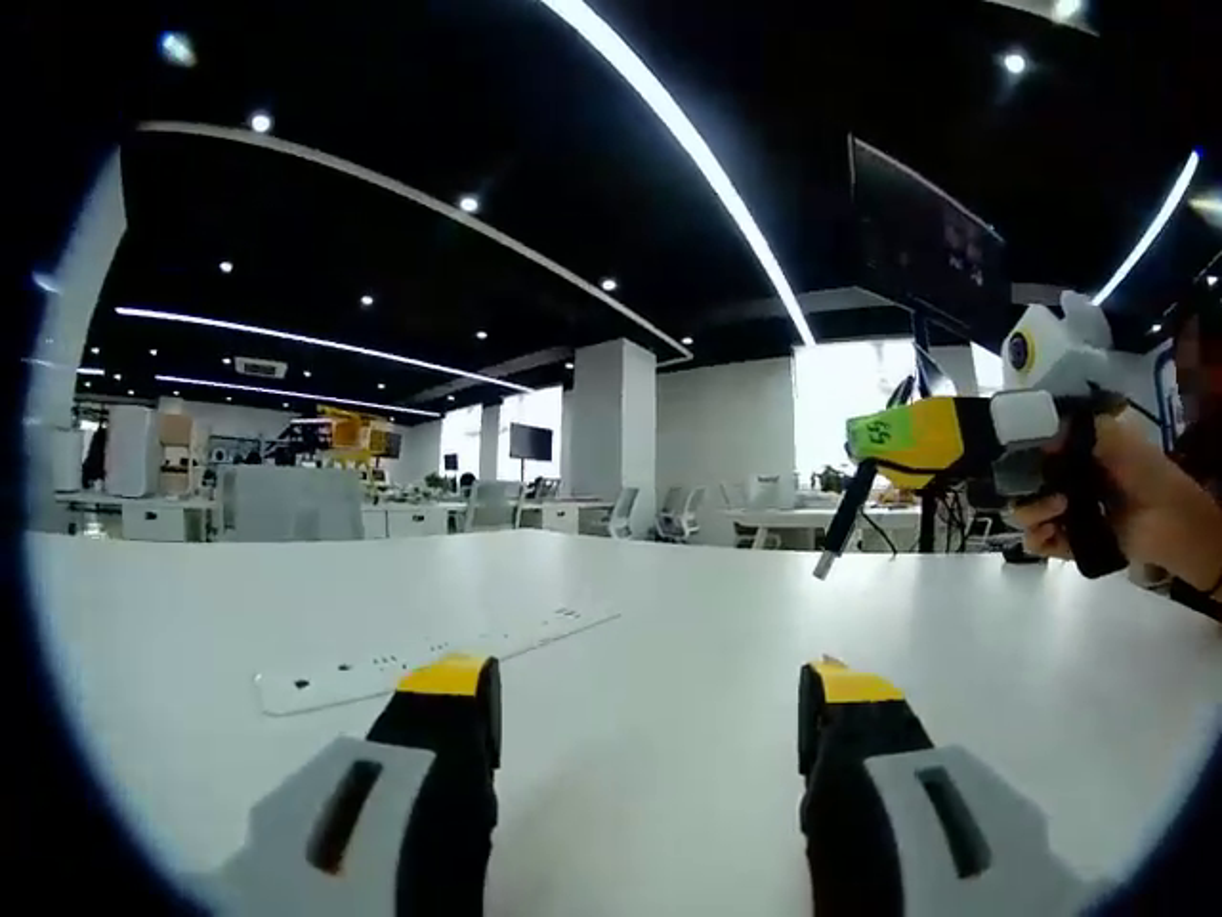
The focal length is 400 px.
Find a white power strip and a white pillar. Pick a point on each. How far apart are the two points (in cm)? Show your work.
White power strip: pixel (333, 682), depth ≈ 15.2 cm
White pillar: pixel (613, 444), depth ≈ 427.2 cm
Gap in the image plane ≈ 41.6 cm
Depth gap = 427.2 - 15.2 = 412.0 cm
Straight-line distance = √(gap in the image plane² + depth gap²) = √(41.6² + 412.0²) = 414.1 cm
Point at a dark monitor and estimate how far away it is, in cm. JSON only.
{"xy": [527, 440], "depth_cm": 409.4}
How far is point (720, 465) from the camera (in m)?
5.185
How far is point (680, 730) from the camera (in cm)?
16.2
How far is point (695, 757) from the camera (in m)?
0.139
